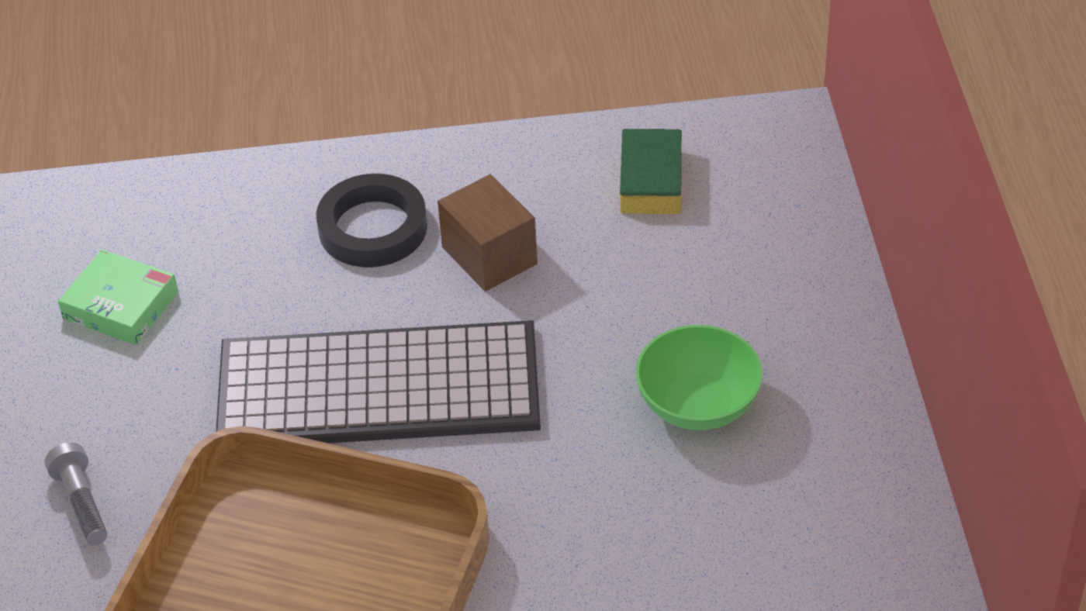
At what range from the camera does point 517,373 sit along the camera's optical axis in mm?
2100

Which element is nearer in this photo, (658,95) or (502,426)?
(502,426)

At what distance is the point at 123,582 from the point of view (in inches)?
75.64

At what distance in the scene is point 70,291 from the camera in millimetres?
2179

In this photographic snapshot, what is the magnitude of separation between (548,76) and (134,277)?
4.062ft

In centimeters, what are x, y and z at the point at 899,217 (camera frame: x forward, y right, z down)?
(209.8, 33.5, -8.3)

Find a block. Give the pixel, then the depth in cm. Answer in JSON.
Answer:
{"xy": [488, 232], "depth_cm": 215.8}

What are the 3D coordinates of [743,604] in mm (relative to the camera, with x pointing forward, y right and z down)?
(1933, 174, 259)

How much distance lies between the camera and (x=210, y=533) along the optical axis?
200.1cm

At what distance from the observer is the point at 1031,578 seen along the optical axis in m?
1.764

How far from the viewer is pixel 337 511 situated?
2013mm

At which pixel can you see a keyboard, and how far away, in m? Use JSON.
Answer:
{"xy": [383, 382], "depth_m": 2.097}

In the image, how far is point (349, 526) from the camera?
2001 mm

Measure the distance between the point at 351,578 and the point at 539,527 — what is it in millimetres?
174

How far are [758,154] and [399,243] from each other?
1.285 ft

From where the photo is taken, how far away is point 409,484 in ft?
6.603

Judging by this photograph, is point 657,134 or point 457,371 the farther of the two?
point 657,134

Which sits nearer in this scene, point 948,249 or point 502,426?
point 948,249

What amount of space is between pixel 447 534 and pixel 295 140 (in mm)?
1351
